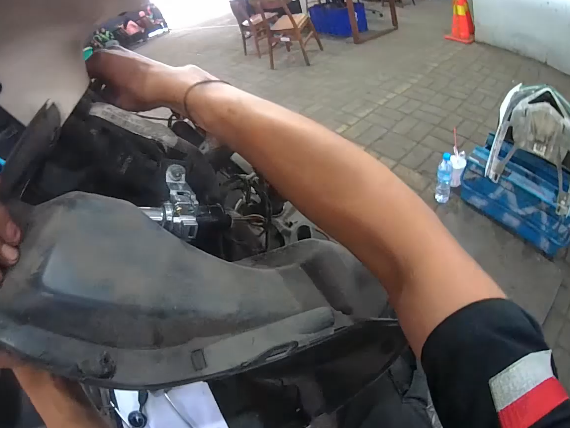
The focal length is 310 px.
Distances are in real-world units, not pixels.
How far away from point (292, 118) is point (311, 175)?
0.169 ft

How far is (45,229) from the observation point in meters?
0.15

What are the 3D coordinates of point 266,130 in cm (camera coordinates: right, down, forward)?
(-1.3, -6.4, 23.1)

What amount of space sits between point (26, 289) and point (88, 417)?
17.4 centimetres

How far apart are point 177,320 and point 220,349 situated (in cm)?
3.7

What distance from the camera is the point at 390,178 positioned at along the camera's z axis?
0.21 m

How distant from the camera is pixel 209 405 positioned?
46.7 centimetres

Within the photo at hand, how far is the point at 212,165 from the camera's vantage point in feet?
1.06

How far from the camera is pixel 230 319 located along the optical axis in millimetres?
202

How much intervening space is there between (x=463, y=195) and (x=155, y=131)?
50.00 inches

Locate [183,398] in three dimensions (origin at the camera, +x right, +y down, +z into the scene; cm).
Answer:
(-17.3, 35.9, 48.2)

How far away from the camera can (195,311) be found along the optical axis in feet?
0.61

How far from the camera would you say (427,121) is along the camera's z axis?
5.346 ft

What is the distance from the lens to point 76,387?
0.19 m

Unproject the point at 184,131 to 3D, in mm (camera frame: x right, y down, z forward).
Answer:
(-115, -95, 330)

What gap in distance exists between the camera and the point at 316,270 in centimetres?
27.2
